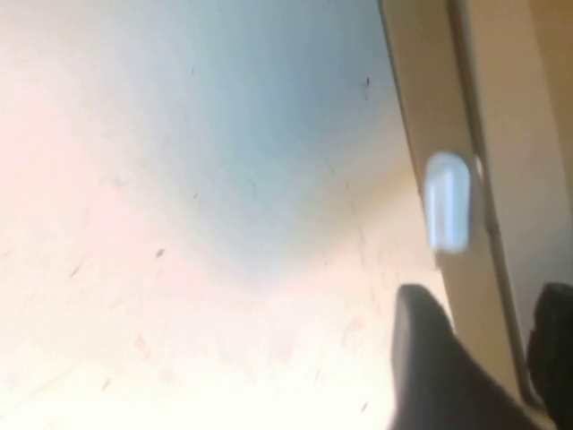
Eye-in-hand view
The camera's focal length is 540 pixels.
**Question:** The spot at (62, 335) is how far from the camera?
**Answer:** The spot at (62, 335) lies at roughly 24.1 centimetres from the camera.

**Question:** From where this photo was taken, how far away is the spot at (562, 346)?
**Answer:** The spot at (562, 346) lies at roughly 10.6 centimetres from the camera.

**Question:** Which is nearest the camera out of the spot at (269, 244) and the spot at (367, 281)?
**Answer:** Looking at the spot at (269, 244) and the spot at (367, 281), the camera sits closer to the spot at (269, 244).

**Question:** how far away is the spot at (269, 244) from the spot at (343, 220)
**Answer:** The direct distance between the spot at (343, 220) and the spot at (269, 244) works out to 7.3 centimetres.

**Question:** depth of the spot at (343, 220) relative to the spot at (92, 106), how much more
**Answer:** The front-to-back separation from the spot at (92, 106) back to the spot at (343, 220) is 12.5 centimetres.

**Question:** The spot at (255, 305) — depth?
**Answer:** Seen from the camera, the spot at (255, 305) lies at a depth of 32.1 centimetres.

